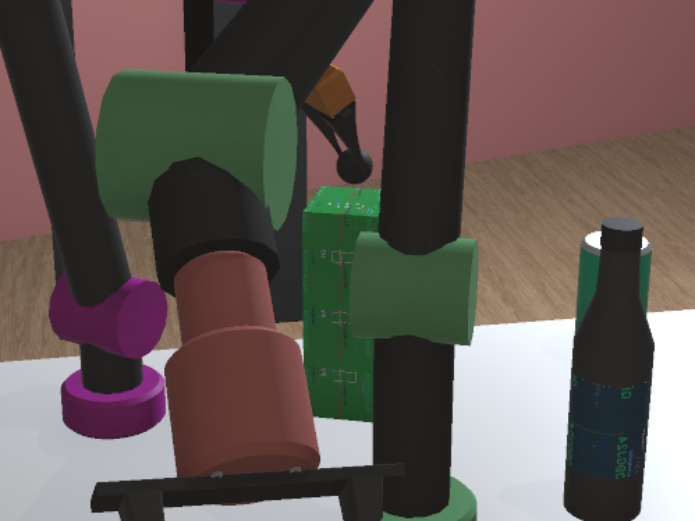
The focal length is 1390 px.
I need the actual distance from the ball at pixel (x=353, y=167) to the bottle at pixel (x=610, y=387), not the on-screen one. A rough figure will do.
21 inches

When you look at this photo, can you tell me which of the two, the surface at (x=605, y=428) or the ball at pixel (x=353, y=167), is positioned farther away from the camera that took it?
The ball at pixel (x=353, y=167)

Measure how far the surface at (x=639, y=504) and the surface at (x=450, y=482) are from each other. A rough figure will do.
6 inches

Roughly how far is the surface at (x=656, y=346) from the surface at (x=451, y=277) in the actual scene? A rough figure will do.
20 inches

